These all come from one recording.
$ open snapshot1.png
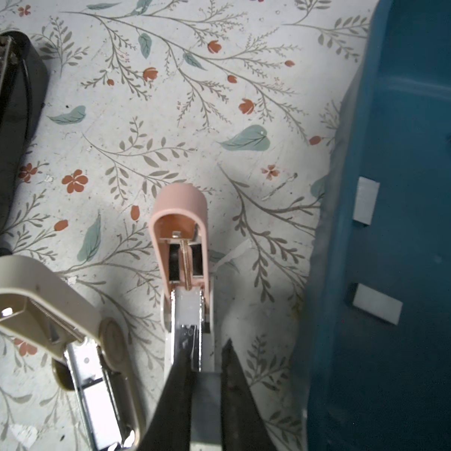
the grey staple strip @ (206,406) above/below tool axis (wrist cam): down 0.7 cm
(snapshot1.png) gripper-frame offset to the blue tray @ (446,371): right 12.7 cm, down 3.9 cm, forward 2.2 cm
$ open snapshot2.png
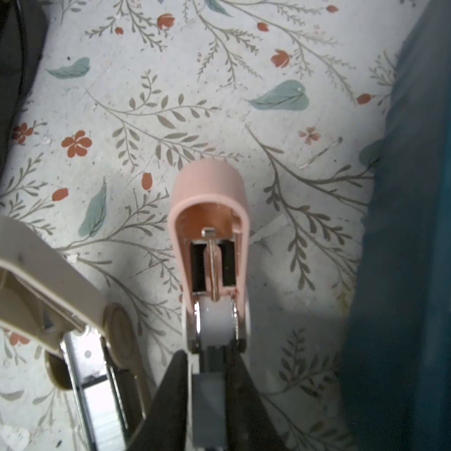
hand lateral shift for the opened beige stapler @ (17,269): left 5.0 cm
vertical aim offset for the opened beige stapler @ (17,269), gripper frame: up 4.6 cm
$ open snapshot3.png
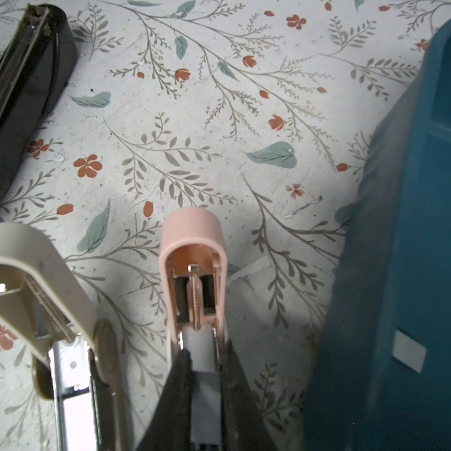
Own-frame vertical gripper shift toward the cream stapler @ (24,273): up
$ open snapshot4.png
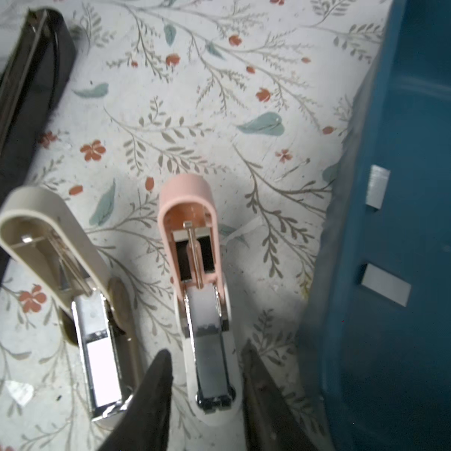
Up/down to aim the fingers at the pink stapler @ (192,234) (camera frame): up
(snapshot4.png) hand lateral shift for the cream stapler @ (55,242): left 6.2 cm
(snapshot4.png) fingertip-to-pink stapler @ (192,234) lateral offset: left 0.5 cm
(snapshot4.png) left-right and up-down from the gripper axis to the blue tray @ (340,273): right 4.6 cm, up 3.4 cm
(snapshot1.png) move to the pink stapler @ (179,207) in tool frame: left 0.8 cm, up 5.0 cm, forward 2.1 cm
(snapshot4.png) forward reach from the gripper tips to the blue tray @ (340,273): 0.6 cm
